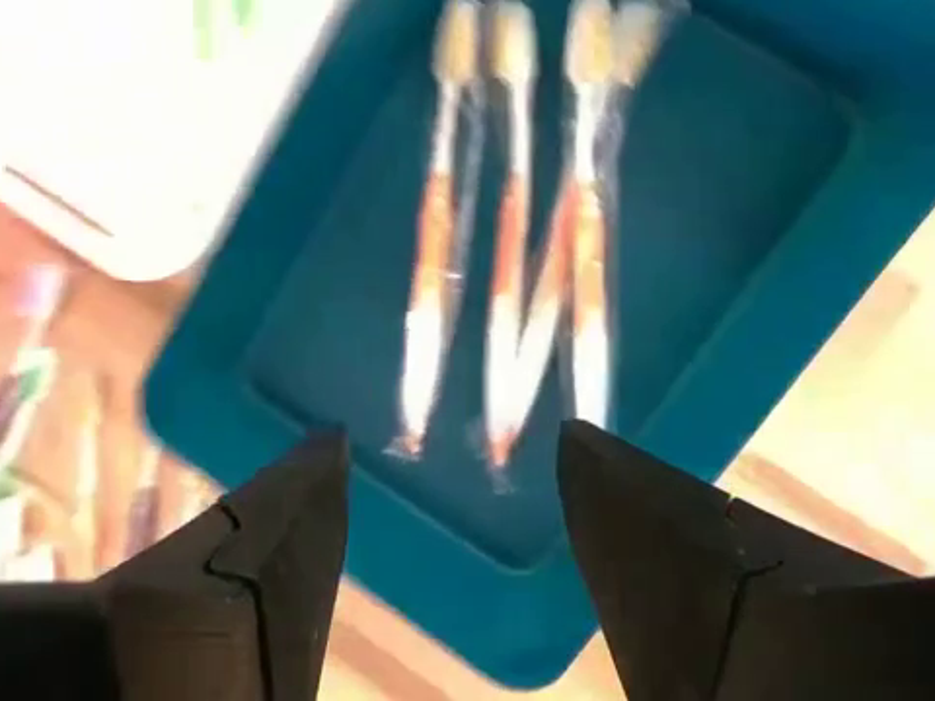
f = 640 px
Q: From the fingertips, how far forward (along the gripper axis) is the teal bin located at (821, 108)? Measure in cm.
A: 15.6
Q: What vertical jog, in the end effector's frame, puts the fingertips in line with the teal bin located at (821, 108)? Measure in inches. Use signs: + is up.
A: 2.2
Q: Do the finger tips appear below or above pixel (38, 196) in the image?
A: below
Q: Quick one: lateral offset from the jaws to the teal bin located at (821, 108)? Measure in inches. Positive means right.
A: 5.6
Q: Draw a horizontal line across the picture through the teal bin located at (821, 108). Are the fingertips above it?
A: no
